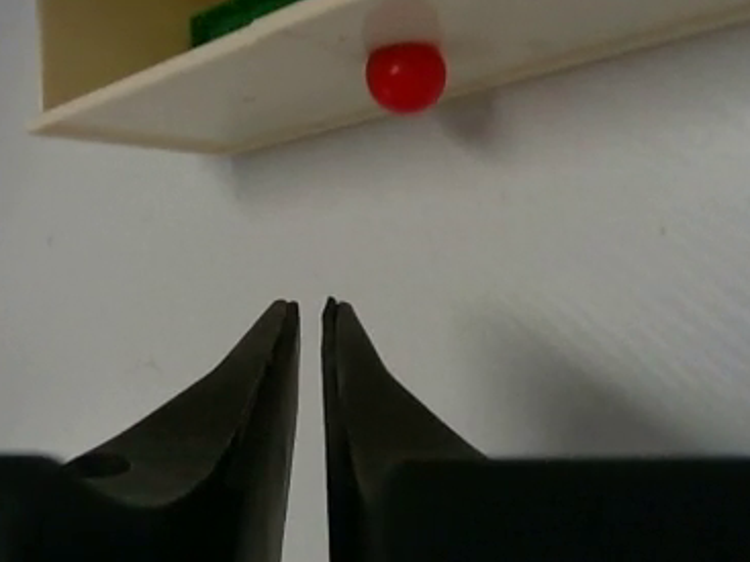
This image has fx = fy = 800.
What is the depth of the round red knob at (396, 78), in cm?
18.9
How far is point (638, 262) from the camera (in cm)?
19.2
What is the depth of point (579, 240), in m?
0.203
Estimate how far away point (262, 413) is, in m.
0.093
